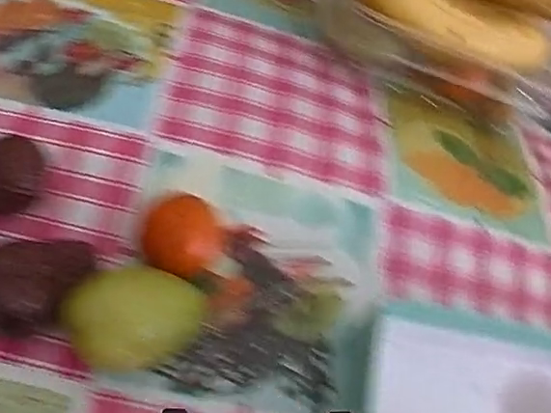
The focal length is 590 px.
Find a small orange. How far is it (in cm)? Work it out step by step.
Location: (182, 233)
Endpoints: (145, 221), (224, 249)
Apparent span = √((224 - 145)² + (249 - 221)²) = 84 px
Physical span ≈ 3.3 cm
Depth = focal length · physical span / apparent span = 590 · 3.3 / 84 = 23.2 cm
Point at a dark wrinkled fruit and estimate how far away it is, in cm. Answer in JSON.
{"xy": [22, 281], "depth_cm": 19.3}
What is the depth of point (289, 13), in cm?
35.9
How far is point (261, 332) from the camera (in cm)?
24.4
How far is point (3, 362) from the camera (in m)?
0.205
